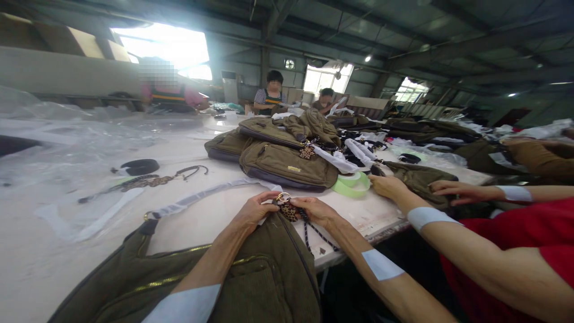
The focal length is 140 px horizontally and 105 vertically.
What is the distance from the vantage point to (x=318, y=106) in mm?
2101

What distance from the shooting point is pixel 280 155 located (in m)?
0.45

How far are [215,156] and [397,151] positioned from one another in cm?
106.5

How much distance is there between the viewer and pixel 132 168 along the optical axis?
48.6 cm

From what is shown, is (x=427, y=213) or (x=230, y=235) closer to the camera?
(x=230, y=235)

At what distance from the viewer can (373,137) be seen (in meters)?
1.06

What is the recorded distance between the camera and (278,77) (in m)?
1.64

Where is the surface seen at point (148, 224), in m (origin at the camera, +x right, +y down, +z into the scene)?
(-0.268, 0.163, 0.268)

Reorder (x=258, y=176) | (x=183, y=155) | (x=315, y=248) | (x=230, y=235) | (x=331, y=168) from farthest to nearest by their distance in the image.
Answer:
(x=183, y=155) → (x=331, y=168) → (x=258, y=176) → (x=315, y=248) → (x=230, y=235)

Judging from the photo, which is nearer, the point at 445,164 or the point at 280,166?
the point at 280,166

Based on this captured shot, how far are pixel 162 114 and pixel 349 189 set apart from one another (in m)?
1.61

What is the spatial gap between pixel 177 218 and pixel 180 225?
0.090 feet

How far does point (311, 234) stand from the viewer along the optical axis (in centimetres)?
32.2

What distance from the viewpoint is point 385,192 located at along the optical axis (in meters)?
0.45

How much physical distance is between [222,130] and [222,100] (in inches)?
259.35

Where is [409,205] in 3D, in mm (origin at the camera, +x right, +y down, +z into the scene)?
(339, 168, 389)

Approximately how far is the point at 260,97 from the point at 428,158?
1.80 meters

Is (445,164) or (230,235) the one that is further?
(445,164)

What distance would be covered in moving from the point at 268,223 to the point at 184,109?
1.60 metres

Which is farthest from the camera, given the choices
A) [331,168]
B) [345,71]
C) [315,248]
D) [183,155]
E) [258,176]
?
[345,71]

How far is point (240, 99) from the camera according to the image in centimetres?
649.3

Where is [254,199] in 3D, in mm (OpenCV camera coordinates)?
(-77, 120, 323)

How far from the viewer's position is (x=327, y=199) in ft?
1.51
